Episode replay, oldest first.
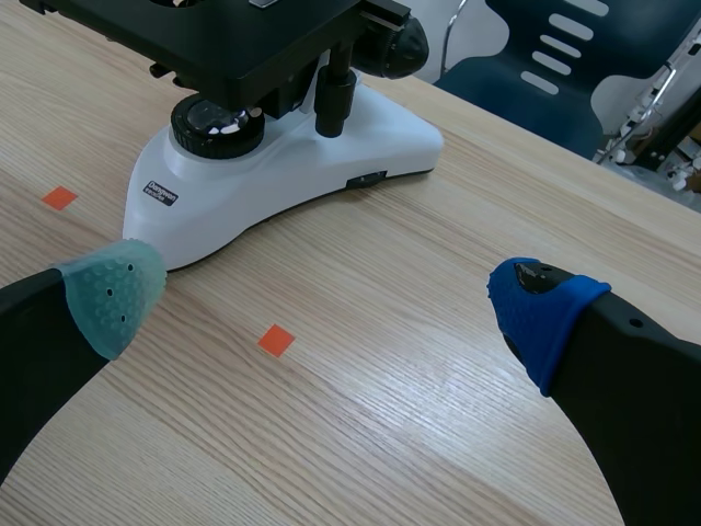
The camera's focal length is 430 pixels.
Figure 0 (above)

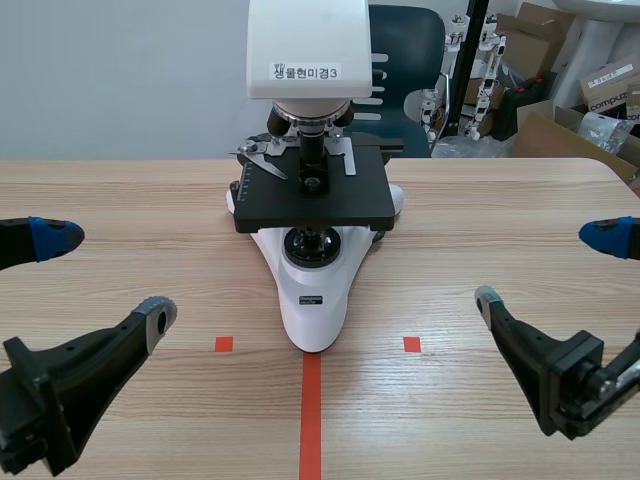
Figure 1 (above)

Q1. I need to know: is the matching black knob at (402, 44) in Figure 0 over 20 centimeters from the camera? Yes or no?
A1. Yes.

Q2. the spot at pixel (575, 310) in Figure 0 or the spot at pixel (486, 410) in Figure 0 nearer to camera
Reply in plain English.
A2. The spot at pixel (575, 310) in Figure 0 sits closer.

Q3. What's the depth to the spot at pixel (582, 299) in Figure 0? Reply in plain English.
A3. The spot at pixel (582, 299) in Figure 0 sits about 8.6 centimeters away.

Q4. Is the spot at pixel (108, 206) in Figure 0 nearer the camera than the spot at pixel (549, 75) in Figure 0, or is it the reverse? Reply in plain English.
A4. The spot at pixel (108, 206) in Figure 0 is closer.

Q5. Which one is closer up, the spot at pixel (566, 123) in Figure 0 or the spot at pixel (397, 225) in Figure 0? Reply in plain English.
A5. That's the spot at pixel (397, 225) in Figure 0.

